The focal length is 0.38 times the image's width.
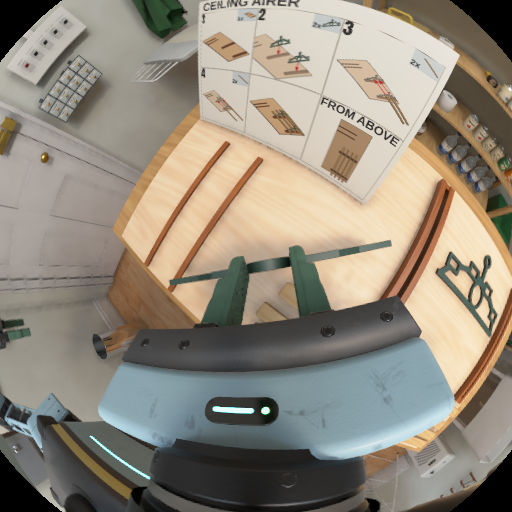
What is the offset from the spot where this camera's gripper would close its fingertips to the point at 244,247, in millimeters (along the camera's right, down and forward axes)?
(-30, -20, 194)

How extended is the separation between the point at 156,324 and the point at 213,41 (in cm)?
169.9

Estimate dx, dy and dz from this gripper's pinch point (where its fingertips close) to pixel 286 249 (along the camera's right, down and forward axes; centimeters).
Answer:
(4.3, -1.6, 17.8)

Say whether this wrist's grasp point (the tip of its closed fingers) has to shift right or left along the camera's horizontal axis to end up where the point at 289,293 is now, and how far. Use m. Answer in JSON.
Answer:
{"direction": "right", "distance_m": 0.045}

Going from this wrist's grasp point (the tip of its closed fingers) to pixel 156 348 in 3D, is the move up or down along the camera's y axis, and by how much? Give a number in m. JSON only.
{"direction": "down", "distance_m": 0.031}

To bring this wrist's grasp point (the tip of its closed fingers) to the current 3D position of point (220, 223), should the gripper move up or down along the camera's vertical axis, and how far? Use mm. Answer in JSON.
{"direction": "up", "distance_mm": 66}

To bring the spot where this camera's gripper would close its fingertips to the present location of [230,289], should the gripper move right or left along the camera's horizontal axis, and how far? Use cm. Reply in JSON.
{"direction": "left", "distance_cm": 2.5}

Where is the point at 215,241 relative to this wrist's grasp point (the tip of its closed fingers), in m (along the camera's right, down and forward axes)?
(-0.086, -0.032, 0.207)

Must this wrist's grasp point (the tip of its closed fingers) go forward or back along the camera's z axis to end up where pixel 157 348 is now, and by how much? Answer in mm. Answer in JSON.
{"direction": "back", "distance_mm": 90}

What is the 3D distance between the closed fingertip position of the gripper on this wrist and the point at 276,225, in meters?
0.194

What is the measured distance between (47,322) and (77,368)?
1.459 feet

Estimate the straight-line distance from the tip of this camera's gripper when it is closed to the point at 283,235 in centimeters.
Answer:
18.8

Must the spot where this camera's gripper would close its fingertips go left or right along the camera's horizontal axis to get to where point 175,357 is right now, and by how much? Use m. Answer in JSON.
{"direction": "left", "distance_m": 0.038}

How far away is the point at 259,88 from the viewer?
0.246 meters

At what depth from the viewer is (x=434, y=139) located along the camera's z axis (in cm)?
83.6

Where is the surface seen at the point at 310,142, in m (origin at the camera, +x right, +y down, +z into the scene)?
(0.092, -0.191, 0.279)

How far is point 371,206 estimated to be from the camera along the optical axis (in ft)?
0.981

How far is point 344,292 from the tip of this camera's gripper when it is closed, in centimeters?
21.6

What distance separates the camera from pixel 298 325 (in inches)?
2.36

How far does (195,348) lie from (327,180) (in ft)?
1.129
